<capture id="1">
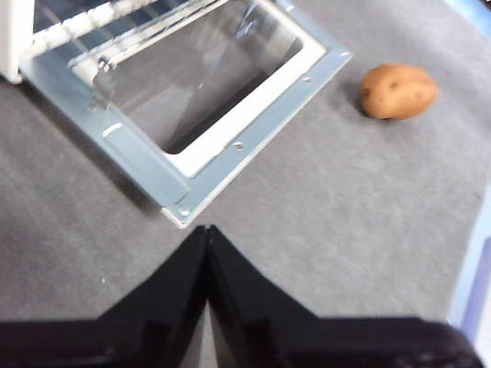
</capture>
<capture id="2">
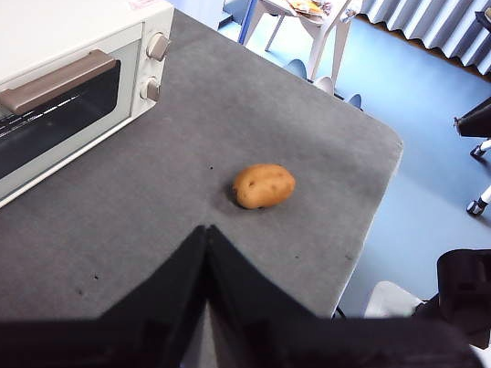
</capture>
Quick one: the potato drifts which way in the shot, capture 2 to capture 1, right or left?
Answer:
right
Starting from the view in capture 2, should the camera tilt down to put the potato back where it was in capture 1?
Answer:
yes
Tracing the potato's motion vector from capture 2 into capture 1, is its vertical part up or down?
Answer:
up
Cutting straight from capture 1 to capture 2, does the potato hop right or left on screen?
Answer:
left
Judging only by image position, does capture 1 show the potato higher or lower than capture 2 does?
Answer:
higher
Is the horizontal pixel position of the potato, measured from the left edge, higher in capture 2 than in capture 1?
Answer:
no
